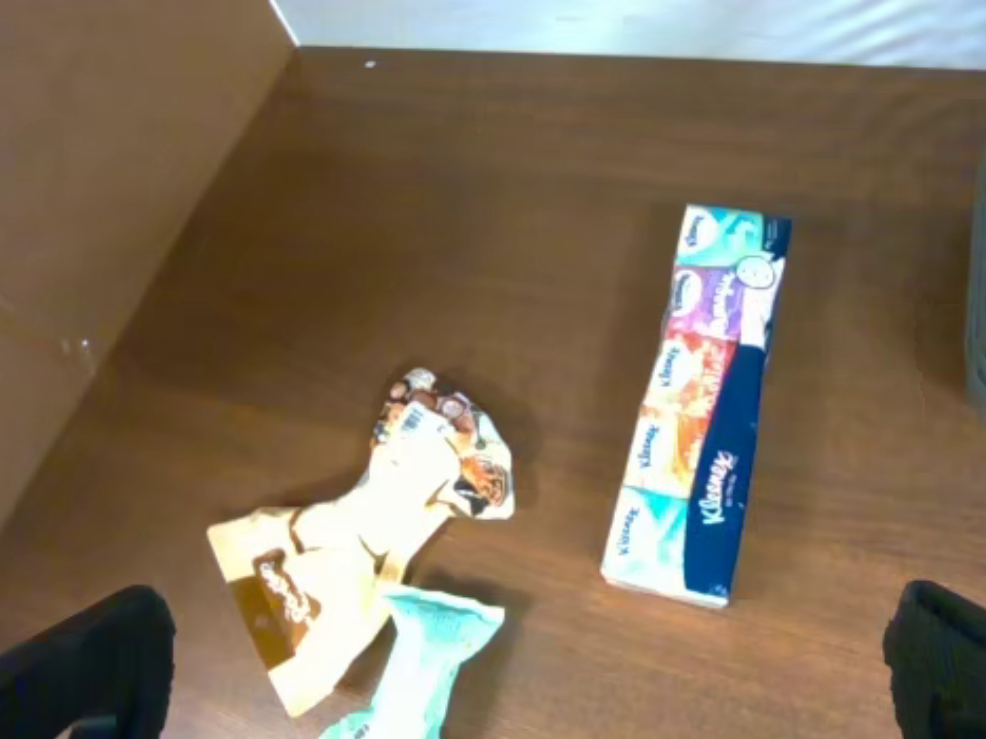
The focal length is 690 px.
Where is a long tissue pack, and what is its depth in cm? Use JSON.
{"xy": [674, 539], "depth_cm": 39.5}
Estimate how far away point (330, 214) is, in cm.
64.7
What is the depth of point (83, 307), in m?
0.60
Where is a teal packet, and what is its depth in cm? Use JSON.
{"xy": [450, 623], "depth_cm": 42.9}
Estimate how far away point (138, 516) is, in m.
0.54
